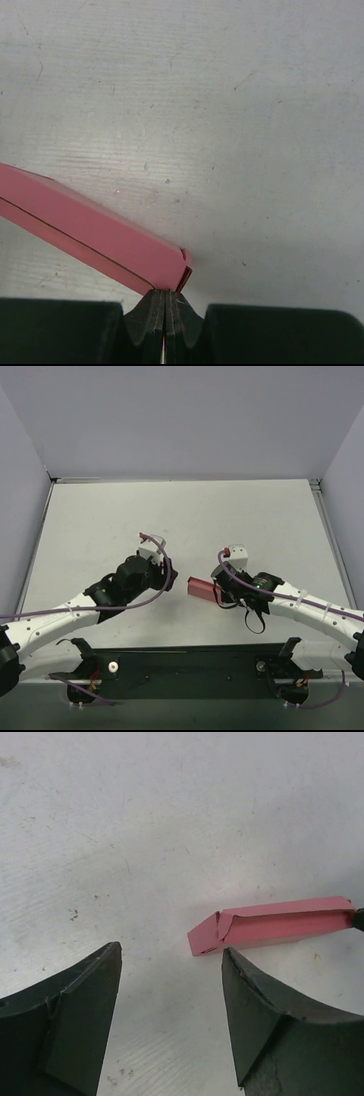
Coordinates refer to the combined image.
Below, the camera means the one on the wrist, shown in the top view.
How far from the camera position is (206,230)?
0.234m

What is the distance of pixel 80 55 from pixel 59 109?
51 mm

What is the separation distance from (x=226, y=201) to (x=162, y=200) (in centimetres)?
5.1

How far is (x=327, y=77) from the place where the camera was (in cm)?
24.6

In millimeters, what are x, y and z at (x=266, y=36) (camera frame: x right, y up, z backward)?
(70, 122, -251)

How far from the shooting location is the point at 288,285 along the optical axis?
229 mm

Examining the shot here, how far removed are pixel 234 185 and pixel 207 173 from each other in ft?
0.077

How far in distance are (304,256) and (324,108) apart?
118mm

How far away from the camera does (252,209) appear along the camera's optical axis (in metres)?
0.236

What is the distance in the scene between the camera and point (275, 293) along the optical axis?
22.9 cm

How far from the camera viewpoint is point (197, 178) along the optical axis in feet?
0.782

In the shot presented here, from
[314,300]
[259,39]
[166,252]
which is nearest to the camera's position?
[166,252]

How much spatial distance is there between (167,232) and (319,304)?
0.414 feet

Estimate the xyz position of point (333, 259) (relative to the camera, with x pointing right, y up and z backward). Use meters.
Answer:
(0.114, -0.059, -0.231)

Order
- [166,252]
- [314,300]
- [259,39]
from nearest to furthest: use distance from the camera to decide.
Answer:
[166,252]
[314,300]
[259,39]

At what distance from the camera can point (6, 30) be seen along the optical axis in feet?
0.831

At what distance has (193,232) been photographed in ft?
0.768

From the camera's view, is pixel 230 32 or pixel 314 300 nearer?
pixel 314 300

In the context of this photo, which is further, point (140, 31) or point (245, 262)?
point (140, 31)

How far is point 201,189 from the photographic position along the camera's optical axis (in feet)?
0.779

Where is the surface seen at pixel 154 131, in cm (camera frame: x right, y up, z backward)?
(-2.2, 4.1, -24.3)

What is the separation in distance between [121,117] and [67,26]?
0.320 ft

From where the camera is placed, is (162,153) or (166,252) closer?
(166,252)
